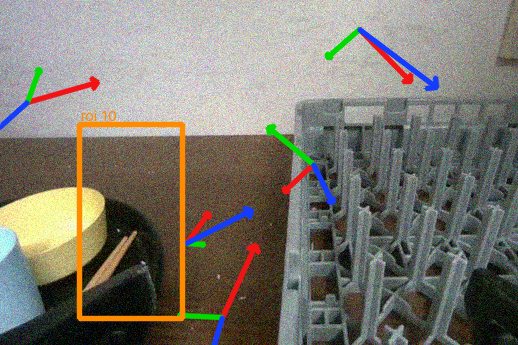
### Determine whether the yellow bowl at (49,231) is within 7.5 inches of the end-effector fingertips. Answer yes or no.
No.

